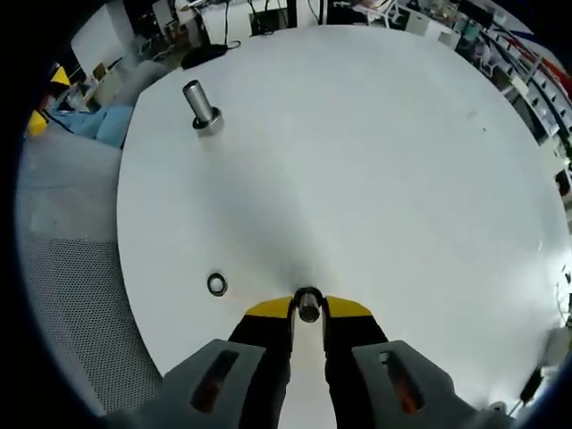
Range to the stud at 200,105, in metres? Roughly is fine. It's 0.15m away.
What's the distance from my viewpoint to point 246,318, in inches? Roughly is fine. Close to 3in.
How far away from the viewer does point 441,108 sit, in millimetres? Its depth is about 199mm.
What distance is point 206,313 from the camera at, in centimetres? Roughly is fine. Maybe 13cm.
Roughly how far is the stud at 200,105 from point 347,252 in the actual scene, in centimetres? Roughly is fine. Estimated: 20cm.
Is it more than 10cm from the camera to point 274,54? Yes.
